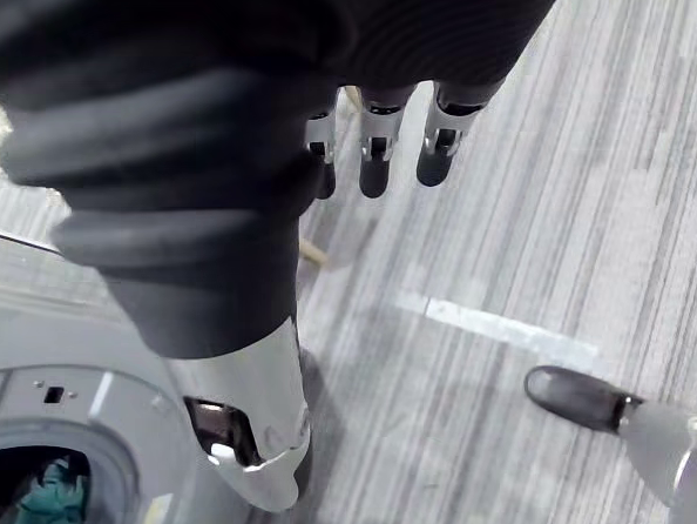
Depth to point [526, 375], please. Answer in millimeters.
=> Roughly 542 millimeters.
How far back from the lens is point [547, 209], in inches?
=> Point [547, 209] sits about 23.6 inches away.
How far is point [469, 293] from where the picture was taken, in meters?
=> The depth is 0.612 meters.
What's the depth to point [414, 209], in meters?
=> Maybe 0.705 meters.
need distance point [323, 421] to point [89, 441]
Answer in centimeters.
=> My estimate is 38.6 centimeters.
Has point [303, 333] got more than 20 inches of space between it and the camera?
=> yes
